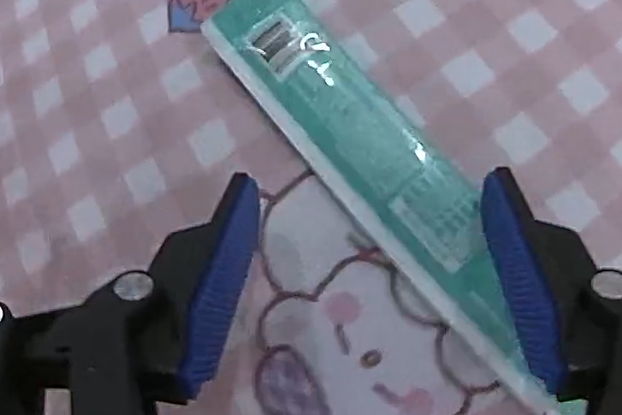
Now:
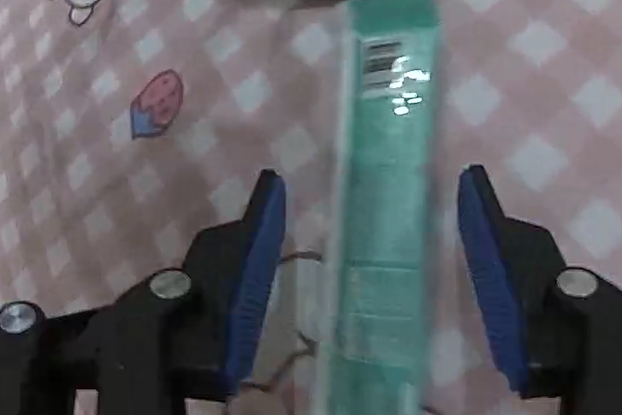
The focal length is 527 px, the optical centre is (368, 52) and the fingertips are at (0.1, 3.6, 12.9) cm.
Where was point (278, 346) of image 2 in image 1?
[322, 257]
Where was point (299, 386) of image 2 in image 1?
[348, 295]
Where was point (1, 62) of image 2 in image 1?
out of view
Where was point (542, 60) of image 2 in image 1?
[589, 7]
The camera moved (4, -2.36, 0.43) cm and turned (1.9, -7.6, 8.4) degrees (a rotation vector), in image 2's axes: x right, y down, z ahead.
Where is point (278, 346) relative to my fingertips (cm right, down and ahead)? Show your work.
In image 1: (322, 257)
Lens distortion: too large to triangulate
Depth by eye: about 12.9 cm
Right of the camera: about -2.5 cm
Down from the camera: about 8.2 cm
Offset = (right, down, depth) - fingertips = (-2.5, 8.2, 12.9) - (0.1, 3.6, 12.9) = (-2.6, 4.6, 0.0) cm
Is that point where the fingertips would close? no
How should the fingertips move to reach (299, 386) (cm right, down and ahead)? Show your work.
In image 1: (348, 295)
Lens distortion: too large to triangulate
Depth by eye: about 12.2 cm
Right of the camera: about -1.9 cm
Down from the camera: about 9.1 cm
Offset = (right, down, depth) - fingertips = (-1.9, 9.1, 12.2) - (0.1, 3.6, 12.9) = (-2.0, 5.5, -0.7) cm
Is that point where the fingertips would close? no
